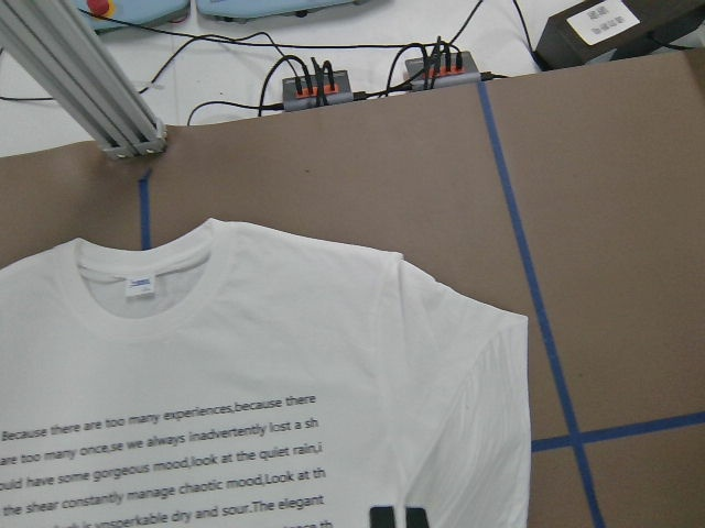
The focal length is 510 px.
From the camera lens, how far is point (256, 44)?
75.4 cm

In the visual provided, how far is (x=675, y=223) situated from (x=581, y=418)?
0.233m

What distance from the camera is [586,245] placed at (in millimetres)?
535

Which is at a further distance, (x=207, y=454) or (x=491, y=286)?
(x=491, y=286)

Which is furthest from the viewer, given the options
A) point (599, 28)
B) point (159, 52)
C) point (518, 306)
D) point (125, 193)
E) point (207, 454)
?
point (159, 52)

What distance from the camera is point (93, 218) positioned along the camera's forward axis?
0.565 m

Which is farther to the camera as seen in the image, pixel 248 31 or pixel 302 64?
pixel 248 31

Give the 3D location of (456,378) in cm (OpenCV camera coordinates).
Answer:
(10.1, 11.5, 50.0)

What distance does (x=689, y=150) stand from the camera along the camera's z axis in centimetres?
56.2

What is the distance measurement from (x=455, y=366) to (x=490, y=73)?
0.432 m

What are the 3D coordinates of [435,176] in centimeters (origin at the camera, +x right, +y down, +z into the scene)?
(9.1, -9.5, 56.5)

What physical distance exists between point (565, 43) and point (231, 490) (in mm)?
655

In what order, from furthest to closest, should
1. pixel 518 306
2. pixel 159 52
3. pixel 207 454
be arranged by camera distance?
pixel 159 52 > pixel 518 306 > pixel 207 454

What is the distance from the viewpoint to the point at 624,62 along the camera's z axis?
59.7 cm

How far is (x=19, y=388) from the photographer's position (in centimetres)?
51.2

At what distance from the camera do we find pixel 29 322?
0.532 m

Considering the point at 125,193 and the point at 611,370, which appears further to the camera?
the point at 125,193

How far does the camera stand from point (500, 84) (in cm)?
59.6

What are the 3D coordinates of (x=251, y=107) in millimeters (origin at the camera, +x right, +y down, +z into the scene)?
(-140, -212, 696)

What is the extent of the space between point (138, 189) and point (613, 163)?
52.9 cm

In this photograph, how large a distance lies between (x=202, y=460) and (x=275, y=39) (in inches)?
23.21

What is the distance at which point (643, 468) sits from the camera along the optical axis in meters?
0.469

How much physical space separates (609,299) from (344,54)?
493 mm
